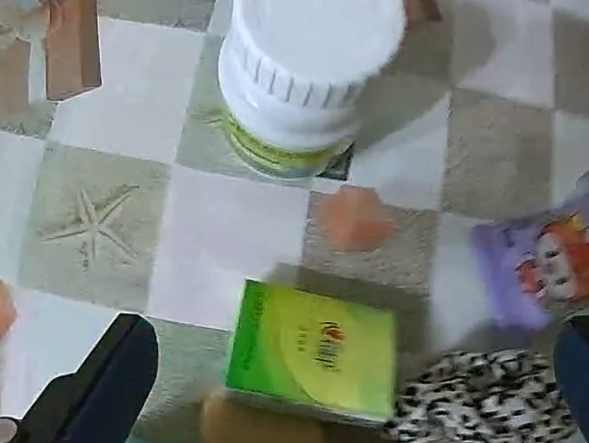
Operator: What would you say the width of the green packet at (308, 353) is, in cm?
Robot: The span of the green packet at (308, 353) from edge to edge is 6.1 cm.
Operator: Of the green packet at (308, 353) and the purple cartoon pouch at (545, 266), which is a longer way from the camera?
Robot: Of the green packet at (308, 353) and the purple cartoon pouch at (545, 266), the one with the larger depth is the purple cartoon pouch.
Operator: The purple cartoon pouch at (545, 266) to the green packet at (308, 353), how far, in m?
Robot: Straight-line distance, the purple cartoon pouch at (545, 266) to the green packet at (308, 353): 0.117 m.
